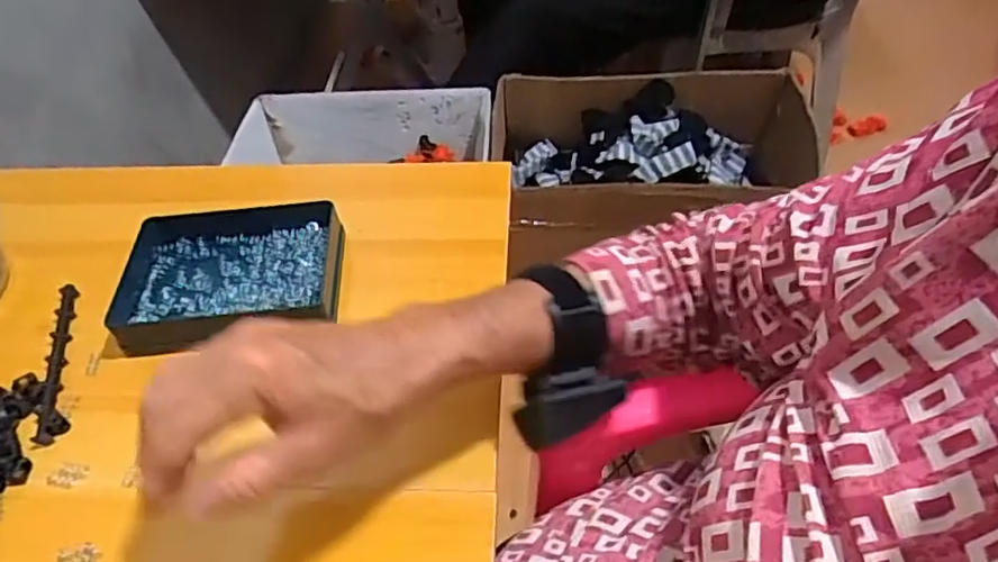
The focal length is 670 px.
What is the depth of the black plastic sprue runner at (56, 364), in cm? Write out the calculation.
Opposite edges: (72, 284), (48, 445)
Actual span ≈ 11.1 cm
Span in pixels = sqrt((72 - 48)^2 + (445 - 284)^2) = 163 px
Depth = focal length * actual span / span in pixels = 670 * 11.1 / 163 = 45.6 cm
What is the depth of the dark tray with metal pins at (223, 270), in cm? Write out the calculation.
Opposite edges: (115, 289), (342, 268)
Actual span ≈ 16.7 cm
Span in pixels = sqrt((342 - 115)^2 + (289 - 268)^2) = 228 px
Depth = focal length * actual span / span in pixels = 670 * 16.7 / 228 = 49.1 cm
